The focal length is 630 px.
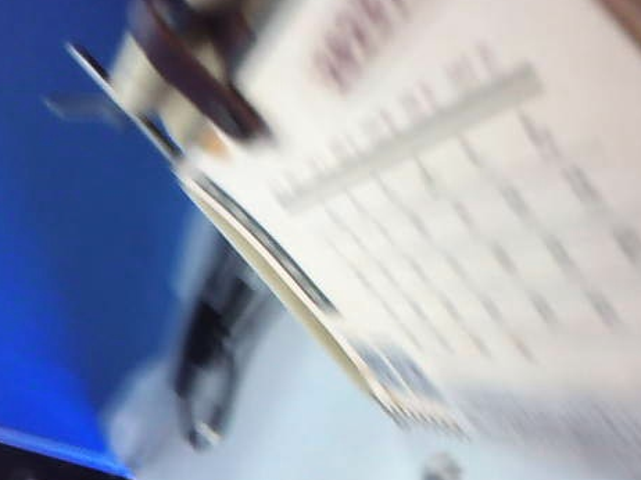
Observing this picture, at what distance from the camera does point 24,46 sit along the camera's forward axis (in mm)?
506

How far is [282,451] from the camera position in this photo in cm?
32.3

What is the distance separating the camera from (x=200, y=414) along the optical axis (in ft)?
1.478

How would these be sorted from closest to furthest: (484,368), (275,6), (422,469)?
(275,6) < (484,368) < (422,469)

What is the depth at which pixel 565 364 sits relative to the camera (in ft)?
0.379

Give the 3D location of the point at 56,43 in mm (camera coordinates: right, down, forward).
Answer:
(-220, -164, 516)

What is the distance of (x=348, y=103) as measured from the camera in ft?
0.329

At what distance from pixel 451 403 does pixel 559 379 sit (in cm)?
5.4

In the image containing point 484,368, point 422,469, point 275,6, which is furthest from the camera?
point 422,469

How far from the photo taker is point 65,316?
1.750ft

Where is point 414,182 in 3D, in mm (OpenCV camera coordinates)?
(16, -10, 106)

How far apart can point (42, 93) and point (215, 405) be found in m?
0.296

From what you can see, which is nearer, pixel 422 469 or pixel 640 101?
pixel 640 101

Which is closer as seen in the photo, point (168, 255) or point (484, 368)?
point (484, 368)

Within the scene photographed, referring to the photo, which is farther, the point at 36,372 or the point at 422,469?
the point at 36,372

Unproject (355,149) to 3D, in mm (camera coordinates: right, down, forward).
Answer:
(6, -16, 111)

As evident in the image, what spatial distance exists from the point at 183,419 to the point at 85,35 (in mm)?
328

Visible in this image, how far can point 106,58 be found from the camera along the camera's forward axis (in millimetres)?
534

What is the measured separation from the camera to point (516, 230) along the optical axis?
0.097 meters

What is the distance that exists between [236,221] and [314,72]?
0.102m

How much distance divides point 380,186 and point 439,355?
0.058 m

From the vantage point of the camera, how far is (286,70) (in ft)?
0.343
